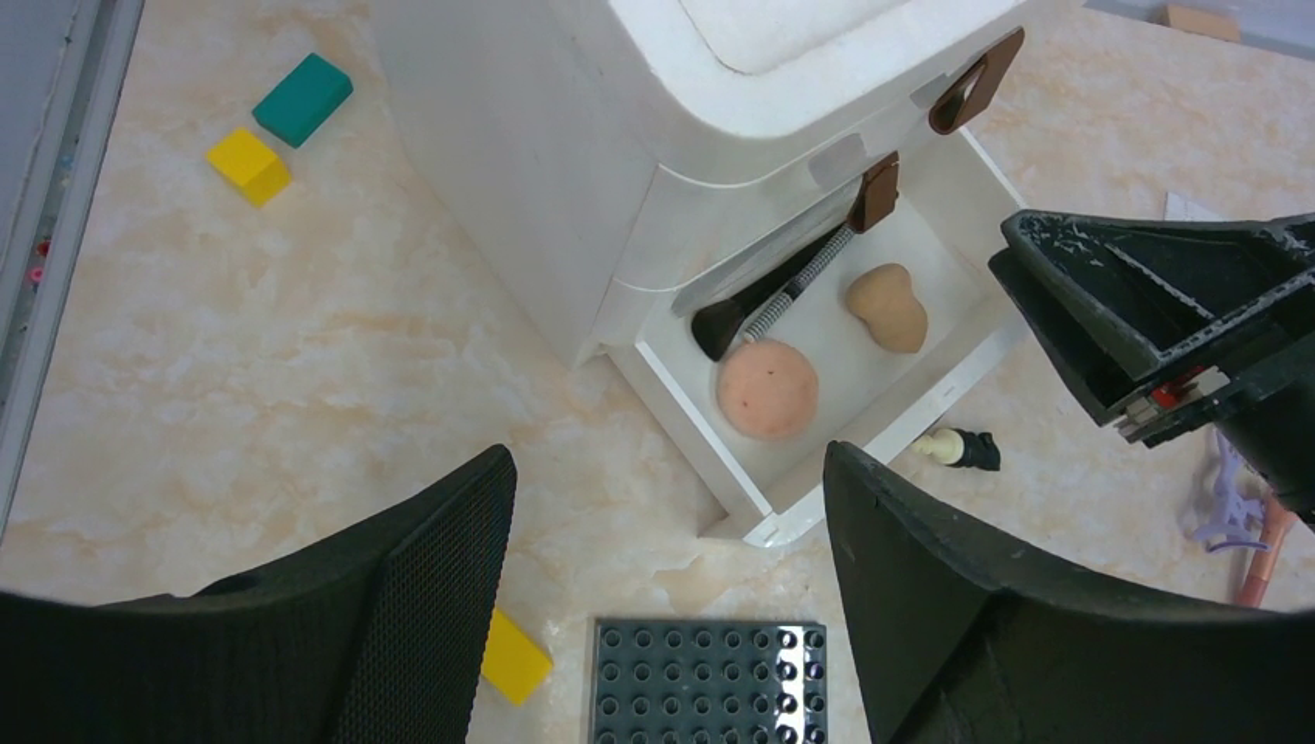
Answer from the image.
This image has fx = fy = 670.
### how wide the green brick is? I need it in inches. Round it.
1 inch.

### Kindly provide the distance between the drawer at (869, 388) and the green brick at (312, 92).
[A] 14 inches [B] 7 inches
A

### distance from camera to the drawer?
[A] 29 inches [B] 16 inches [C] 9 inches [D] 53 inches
B

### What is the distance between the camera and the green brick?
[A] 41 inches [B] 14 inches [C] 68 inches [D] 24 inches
B

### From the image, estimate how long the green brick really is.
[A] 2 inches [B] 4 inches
A

